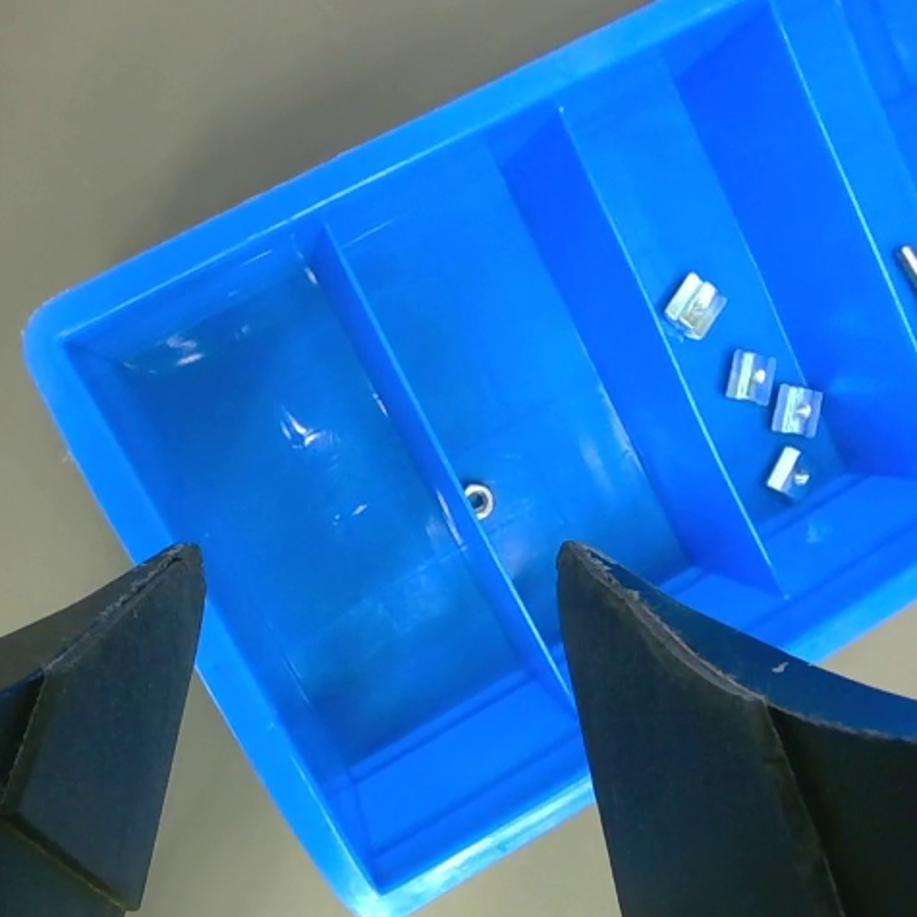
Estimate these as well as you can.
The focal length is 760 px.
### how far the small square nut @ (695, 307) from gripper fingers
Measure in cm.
21.4 centimeters

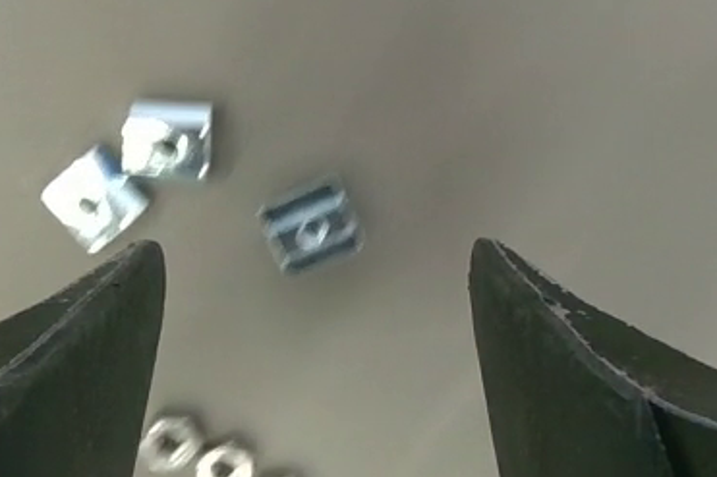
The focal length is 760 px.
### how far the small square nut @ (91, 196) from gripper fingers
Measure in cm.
6.4 centimeters

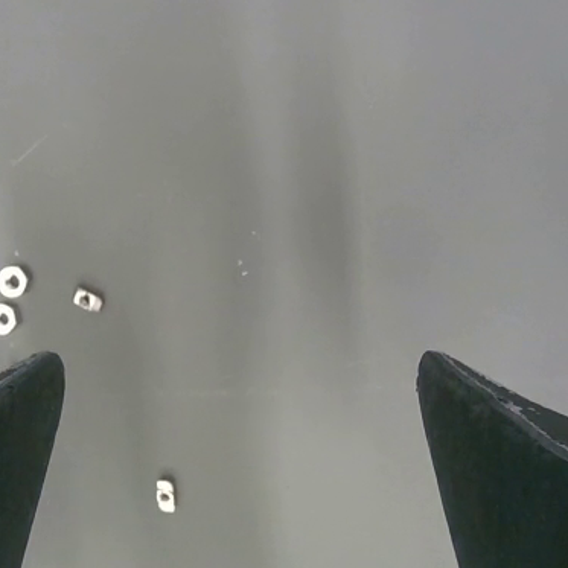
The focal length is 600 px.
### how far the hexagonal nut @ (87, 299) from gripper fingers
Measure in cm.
15.7 centimeters

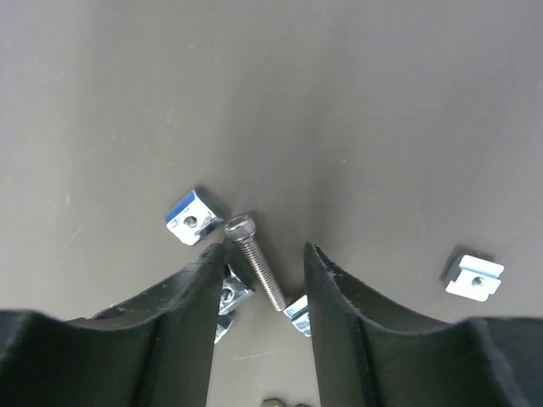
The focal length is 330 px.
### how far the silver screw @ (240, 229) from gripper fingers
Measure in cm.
1.5 centimeters

